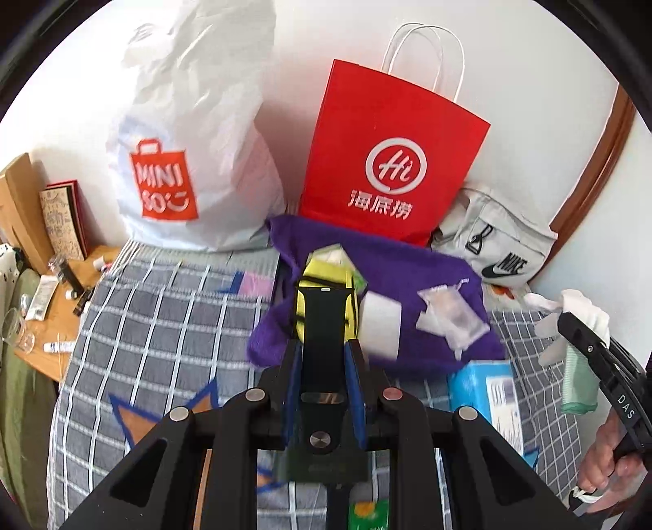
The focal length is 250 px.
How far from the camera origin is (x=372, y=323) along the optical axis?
28.5 centimetres

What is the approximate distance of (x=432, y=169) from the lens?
296 millimetres

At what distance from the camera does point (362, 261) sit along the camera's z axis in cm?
38.2

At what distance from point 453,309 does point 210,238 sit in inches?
14.40

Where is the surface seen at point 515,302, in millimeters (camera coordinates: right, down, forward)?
(443, 44, 446)

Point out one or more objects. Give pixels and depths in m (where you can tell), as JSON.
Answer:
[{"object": "purple cloth", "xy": [408, 285], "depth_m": 0.380}, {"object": "checked bed", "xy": [163, 310], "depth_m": 0.260}, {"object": "red bag", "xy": [391, 163], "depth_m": 0.294}, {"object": "purple towel", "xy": [408, 265], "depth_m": 0.401}, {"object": "yellow pouch", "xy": [326, 281]}]

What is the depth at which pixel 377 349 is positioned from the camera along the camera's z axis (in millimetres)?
265

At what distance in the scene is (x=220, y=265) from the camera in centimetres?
32.0

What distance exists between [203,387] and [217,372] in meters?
0.022

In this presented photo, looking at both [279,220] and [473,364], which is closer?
[473,364]

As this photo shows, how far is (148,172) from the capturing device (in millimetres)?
199

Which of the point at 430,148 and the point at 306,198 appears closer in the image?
the point at 430,148

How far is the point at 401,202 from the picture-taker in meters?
0.340

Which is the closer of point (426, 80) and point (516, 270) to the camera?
point (426, 80)

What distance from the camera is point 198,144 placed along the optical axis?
18.5 cm

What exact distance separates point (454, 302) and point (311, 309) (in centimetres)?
32.0

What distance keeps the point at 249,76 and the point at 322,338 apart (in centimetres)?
22.5

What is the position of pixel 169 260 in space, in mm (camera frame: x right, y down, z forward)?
(-210, -31, 301)
